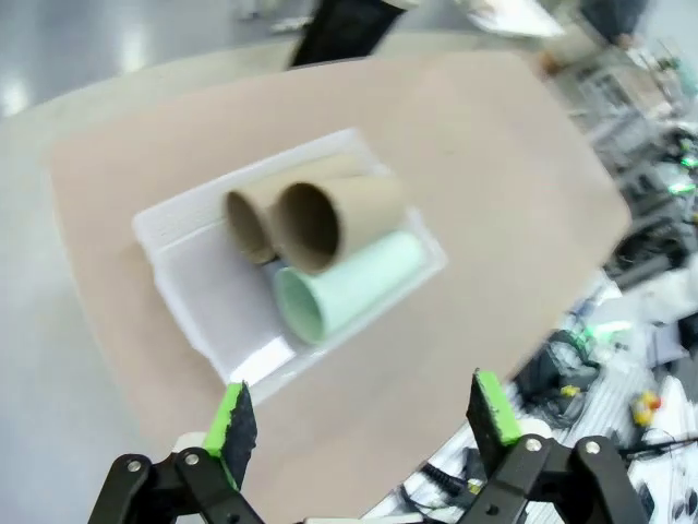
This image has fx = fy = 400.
When you look at this photo, can you tell me which of the two, the point at [52, 139] or the point at [624, 273], is positioned farther away from the camera that took it? Tell me briefly. The more distant is the point at [624, 273].
How far does the camera sit from the point at [555, 369] in millimetres? Tell me briefly. 746 millimeters.
Let me know the depth of the point at [170, 317]. Give it in millimetres. Tell me briefly. It's roughly 392 millimeters from the lens.
the depth at the point at [296, 28] in millimetres? Tell me briefly. I'd estimate 1881 millimeters.
Distance between the point at [113, 147] and the point at [170, 317] please
Give it in millimetres. Tell me briefly. Somewhere around 237 millimeters.
